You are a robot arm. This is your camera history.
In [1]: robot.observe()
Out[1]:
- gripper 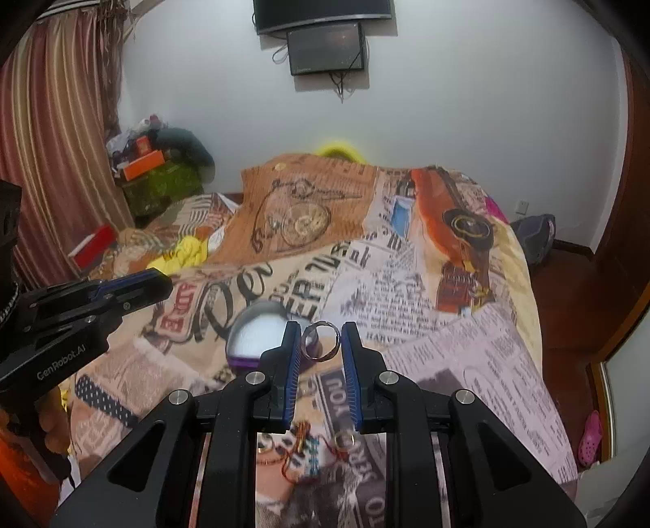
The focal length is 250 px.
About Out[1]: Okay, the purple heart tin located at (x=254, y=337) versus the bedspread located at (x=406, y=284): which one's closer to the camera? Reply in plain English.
Depth-wise, of the purple heart tin located at (x=254, y=337) and the bedspread located at (x=406, y=284), the nearer is the purple heart tin.
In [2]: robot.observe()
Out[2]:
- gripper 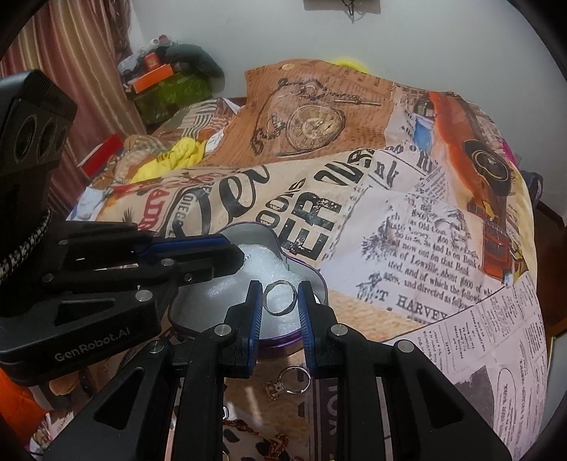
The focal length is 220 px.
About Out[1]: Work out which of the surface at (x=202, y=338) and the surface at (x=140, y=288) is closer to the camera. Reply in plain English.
Comparing the surface at (x=202, y=338) with the surface at (x=140, y=288), the nearer to the camera is the surface at (x=140, y=288).
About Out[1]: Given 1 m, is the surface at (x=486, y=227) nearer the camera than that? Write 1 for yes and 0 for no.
1
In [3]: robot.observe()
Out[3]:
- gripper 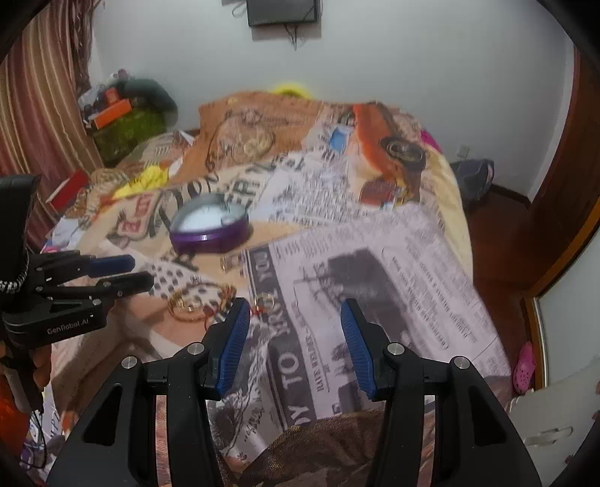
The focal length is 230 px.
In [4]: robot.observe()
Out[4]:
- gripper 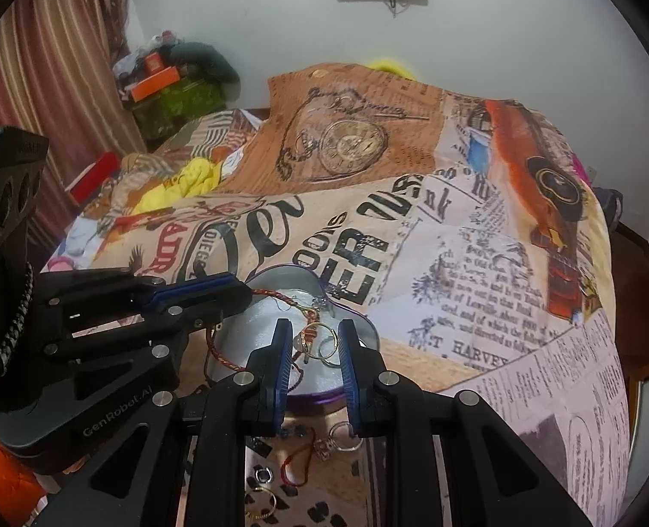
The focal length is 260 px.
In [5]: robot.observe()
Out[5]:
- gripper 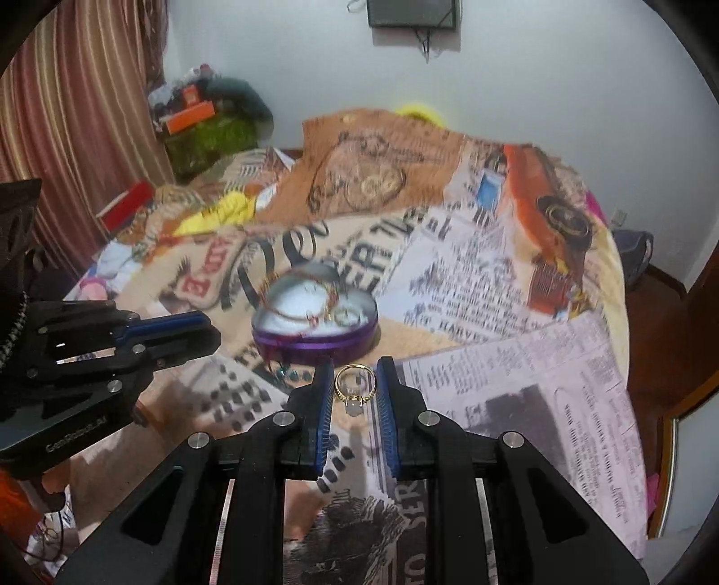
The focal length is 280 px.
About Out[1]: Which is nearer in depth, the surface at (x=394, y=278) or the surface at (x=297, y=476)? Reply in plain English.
Of the surface at (x=297, y=476) and the surface at (x=394, y=278), the one nearer the lens is the surface at (x=297, y=476).
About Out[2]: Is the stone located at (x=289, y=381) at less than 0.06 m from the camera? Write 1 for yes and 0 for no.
0
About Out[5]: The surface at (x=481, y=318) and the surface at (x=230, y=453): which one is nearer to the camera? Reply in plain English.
Between the surface at (x=230, y=453) and the surface at (x=481, y=318), the nearer to the camera turns out to be the surface at (x=230, y=453).
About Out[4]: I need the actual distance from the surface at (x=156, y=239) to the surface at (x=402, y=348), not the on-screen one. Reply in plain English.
A string stretched from the surface at (x=156, y=239) to the surface at (x=402, y=348) would measure 0.273 m.
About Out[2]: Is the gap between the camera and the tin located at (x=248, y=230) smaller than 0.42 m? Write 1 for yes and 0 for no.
1
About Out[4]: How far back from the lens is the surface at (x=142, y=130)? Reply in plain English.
The camera sees the surface at (x=142, y=130) at a depth of 1.233 m.
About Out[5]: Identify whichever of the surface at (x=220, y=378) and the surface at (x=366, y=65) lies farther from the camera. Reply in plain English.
Of the surface at (x=220, y=378) and the surface at (x=366, y=65), the one farther from the camera is the surface at (x=366, y=65).
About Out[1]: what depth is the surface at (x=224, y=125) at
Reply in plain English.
Measured from the camera, the surface at (x=224, y=125) is 1.368 m away.
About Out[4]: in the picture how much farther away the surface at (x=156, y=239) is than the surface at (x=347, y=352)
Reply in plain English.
Along the optical axis, the surface at (x=156, y=239) is offset behind the surface at (x=347, y=352) by 0.160 m.
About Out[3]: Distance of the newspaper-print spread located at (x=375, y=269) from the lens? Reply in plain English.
Along the camera's viewing axis, the newspaper-print spread located at (x=375, y=269) is 0.235 m out.
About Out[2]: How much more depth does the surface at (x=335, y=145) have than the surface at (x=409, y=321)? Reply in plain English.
Subtracting the depth of the surface at (x=409, y=321) from that of the surface at (x=335, y=145) gives 0.231 m.
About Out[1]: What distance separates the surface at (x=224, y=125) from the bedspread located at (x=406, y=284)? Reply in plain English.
The actual distance between the surface at (x=224, y=125) and the bedspread located at (x=406, y=284) is close to 1.582 m.
